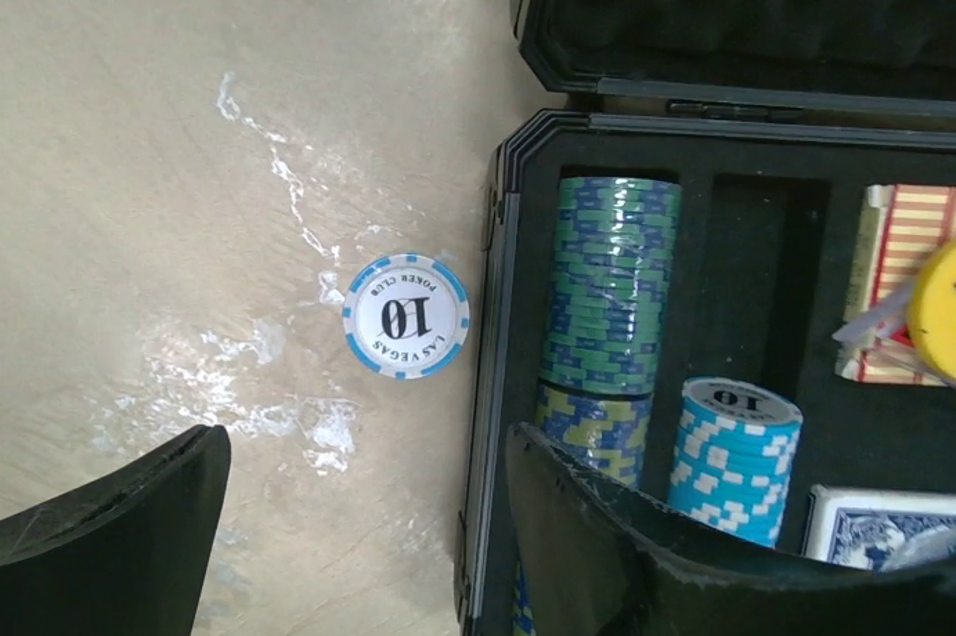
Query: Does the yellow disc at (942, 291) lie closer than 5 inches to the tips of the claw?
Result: no
